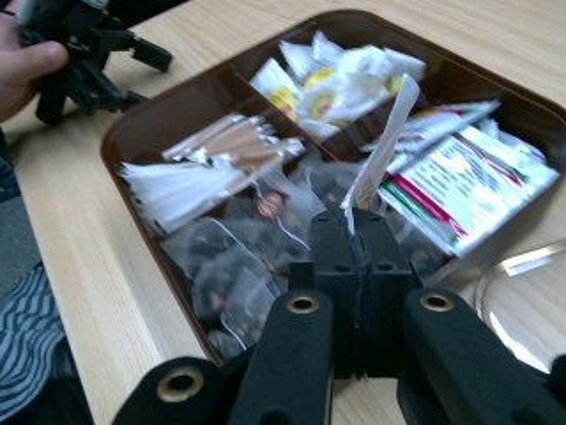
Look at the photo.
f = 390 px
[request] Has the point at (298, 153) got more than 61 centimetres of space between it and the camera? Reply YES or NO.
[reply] NO
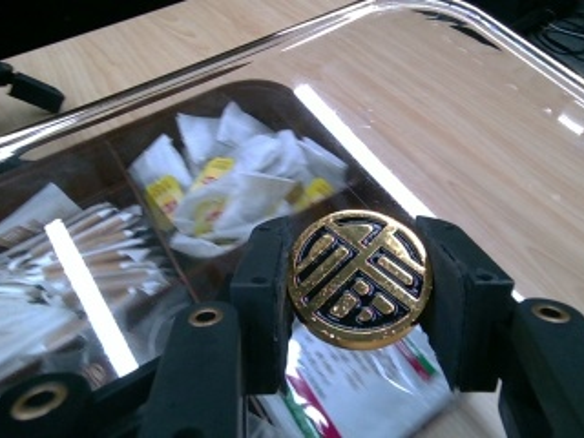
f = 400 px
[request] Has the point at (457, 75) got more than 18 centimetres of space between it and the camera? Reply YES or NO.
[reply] YES
